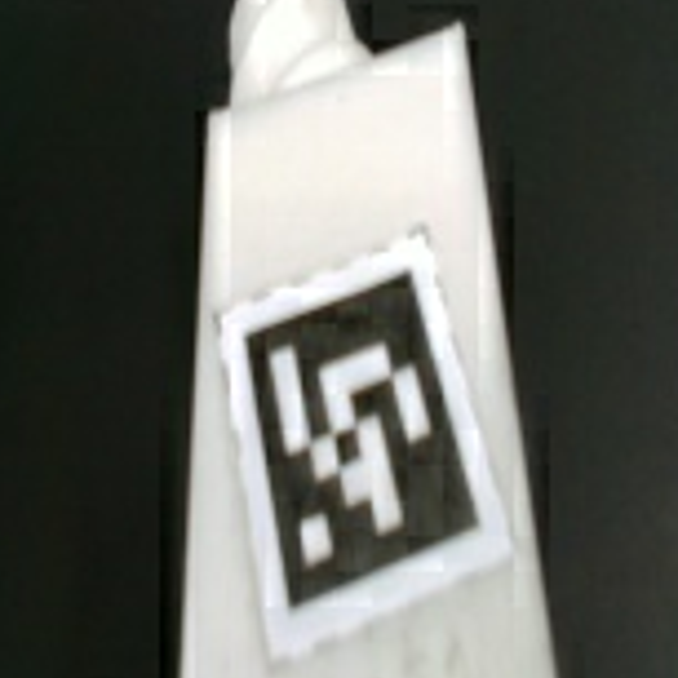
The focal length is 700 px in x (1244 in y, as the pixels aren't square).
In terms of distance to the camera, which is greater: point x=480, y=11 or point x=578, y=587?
Point x=480, y=11.
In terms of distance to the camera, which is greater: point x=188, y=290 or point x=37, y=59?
Point x=37, y=59.
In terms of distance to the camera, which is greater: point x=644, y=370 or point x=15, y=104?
Point x=15, y=104.
